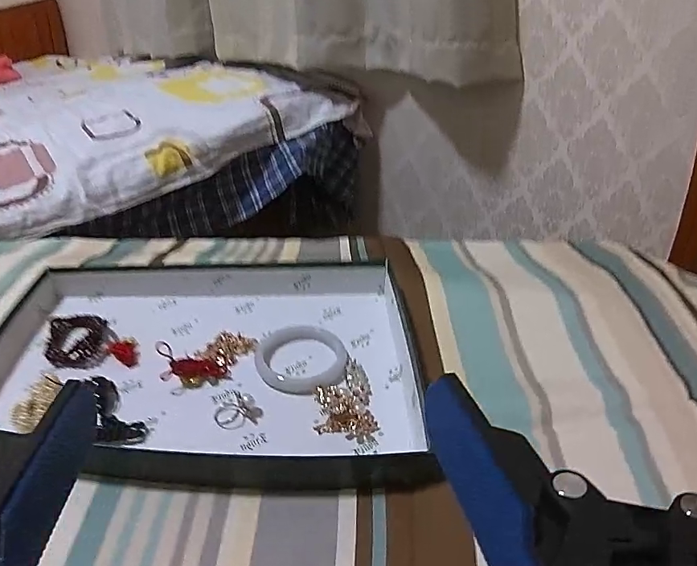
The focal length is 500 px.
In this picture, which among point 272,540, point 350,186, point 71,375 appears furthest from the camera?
point 350,186

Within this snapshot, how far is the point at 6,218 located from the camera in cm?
61.4

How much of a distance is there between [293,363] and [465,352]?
0.136m

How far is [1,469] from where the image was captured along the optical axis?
70 mm

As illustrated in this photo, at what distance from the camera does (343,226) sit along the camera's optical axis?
4.029 feet

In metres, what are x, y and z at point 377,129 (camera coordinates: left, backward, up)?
(-0.071, -1.064, 0.340)

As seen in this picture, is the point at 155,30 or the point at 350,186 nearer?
the point at 350,186

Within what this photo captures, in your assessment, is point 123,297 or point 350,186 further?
point 350,186

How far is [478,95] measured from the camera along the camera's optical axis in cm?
86.2

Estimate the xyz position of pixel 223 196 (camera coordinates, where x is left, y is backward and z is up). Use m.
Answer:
(0.237, -0.915, 0.166)

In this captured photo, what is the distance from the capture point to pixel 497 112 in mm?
855

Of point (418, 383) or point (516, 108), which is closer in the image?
point (418, 383)

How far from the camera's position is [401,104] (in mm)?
991

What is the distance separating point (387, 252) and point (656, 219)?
1.759 ft

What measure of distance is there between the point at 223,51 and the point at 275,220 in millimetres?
555

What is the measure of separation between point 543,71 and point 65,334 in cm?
81.5

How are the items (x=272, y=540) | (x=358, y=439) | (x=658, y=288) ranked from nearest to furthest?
1. (x=272, y=540)
2. (x=358, y=439)
3. (x=658, y=288)

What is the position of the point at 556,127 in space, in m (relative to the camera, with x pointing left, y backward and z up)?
(-0.378, -0.788, 0.264)

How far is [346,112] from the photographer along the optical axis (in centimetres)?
101.4

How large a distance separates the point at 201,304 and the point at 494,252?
33.7cm

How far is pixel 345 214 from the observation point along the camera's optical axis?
1195 mm

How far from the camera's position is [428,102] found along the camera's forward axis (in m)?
0.945
